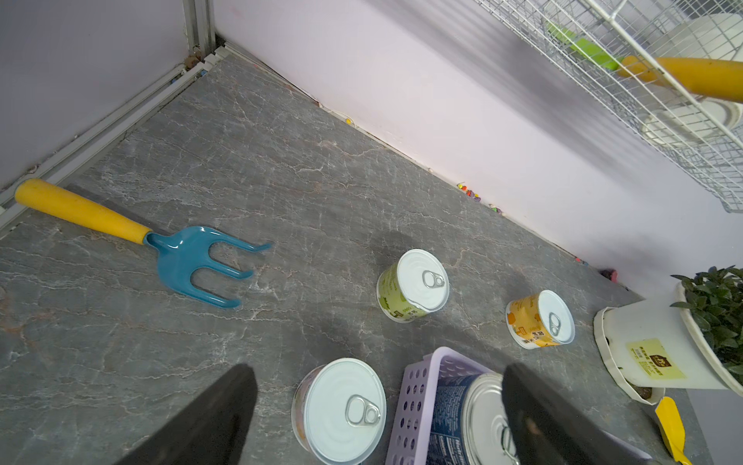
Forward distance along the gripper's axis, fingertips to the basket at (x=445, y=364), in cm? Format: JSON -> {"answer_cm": 12.5}
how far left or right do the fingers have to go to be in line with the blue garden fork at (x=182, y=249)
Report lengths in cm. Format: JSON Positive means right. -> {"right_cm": -20.5}
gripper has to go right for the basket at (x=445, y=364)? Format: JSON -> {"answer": true}
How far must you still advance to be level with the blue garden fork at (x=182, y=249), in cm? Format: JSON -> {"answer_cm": 17.6}
